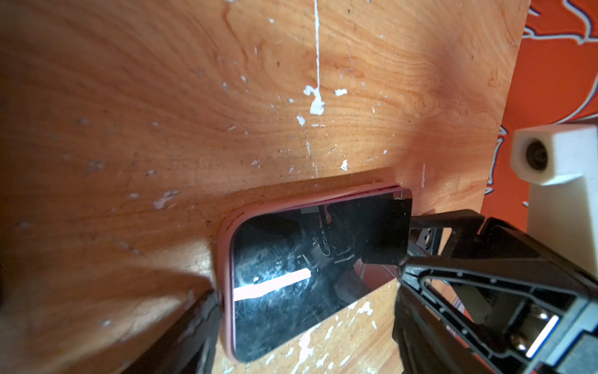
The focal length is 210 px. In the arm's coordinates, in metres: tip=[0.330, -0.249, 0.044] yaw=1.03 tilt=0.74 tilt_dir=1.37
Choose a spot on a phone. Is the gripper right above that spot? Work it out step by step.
Phone: pixel (302, 250)
Where the gripper would land: (275, 276)
Gap right in the picture ≈ 0.017 m
Gap up in the picture ≈ 0.008 m
Picture right, in the arm's axes = (cos(yaw), sin(yaw)) = (cos(1.03), sin(1.03)) = (0.515, 0.857)
Picture up, in the arm's axes = (-sin(yaw), cos(yaw)) = (-0.857, 0.515)
Move = gap right × picture right + gap up × picture up = 0.017 × (0.515, 0.857) + 0.008 × (-0.857, 0.515) = (0.002, 0.019) m
Target = tip + move = (0.330, -0.249) + (0.002, 0.019) = (0.332, -0.230) m
Length of the move = √(0.002² + 0.019²) = 0.019 m
Lined up (within 0.02 m)? 0.019 < 0.02, so yes
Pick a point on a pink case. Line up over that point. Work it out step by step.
Pink case: pixel (241, 214)
Where the gripper would land: (275, 276)
Gap right in the picture ≈ -0.014 m
Gap up in the picture ≈ 0.035 m
Picture right, in the arm's axes = (cos(yaw), sin(yaw)) = (cos(1.03), sin(1.03)) = (0.515, 0.857)
Picture up, in the arm's axes = (-sin(yaw), cos(yaw)) = (-0.857, 0.515)
Move = gap right × picture right + gap up × picture up = -0.014 × (0.515, 0.857) + 0.035 × (-0.857, 0.515) = (-0.037, 0.006) m
Target = tip + move = (0.330, -0.249) + (-0.037, 0.006) = (0.293, -0.243) m
Length of the move = √((-0.037)² + 0.006²) = 0.037 m
Already lined up (within 0.02 m)? 0.037 ≥ 0.02, so no
